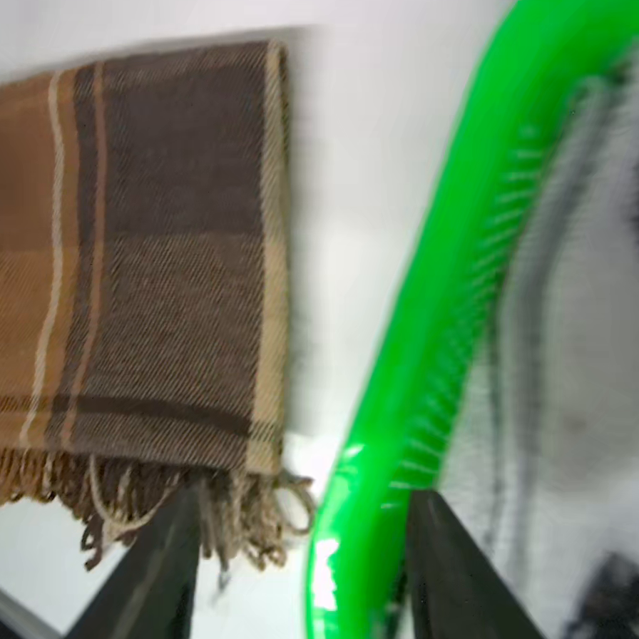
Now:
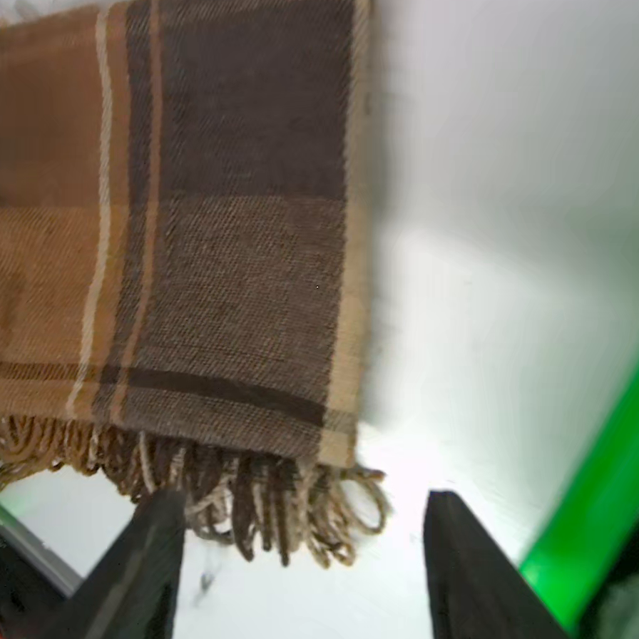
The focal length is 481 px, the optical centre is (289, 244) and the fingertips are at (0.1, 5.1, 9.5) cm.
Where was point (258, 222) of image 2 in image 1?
[191, 258]
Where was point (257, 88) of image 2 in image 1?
[184, 139]
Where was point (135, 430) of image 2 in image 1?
[85, 454]
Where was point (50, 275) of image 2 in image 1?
[8, 314]
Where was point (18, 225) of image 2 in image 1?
out of view
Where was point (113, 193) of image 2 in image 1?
[64, 237]
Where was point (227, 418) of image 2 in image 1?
[166, 435]
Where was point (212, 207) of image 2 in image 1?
[152, 246]
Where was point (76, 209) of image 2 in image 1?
[32, 252]
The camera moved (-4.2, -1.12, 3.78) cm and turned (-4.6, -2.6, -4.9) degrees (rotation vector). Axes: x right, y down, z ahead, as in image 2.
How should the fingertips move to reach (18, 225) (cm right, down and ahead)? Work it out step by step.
Same point in image 1: out of view, so can't triangulate
Depth by eye: about 28.7 cm
Right of the camera = (x - centre x) * depth / focal length = (18 - 289) * 28.7 / 481 = -16.2 cm
Down from the camera = (y - centre y) * depth / focal length = (225 - 244) * 28.7 / 481 = -1.1 cm
From the fingertips = (right, down, depth) - fingertips = (-16.2, -1.1, 28.7) - (0.1, 5.1, 9.5) = (-16.3, -6.2, 19.2) cm
If I closed now, would that point be between the fingertips? no
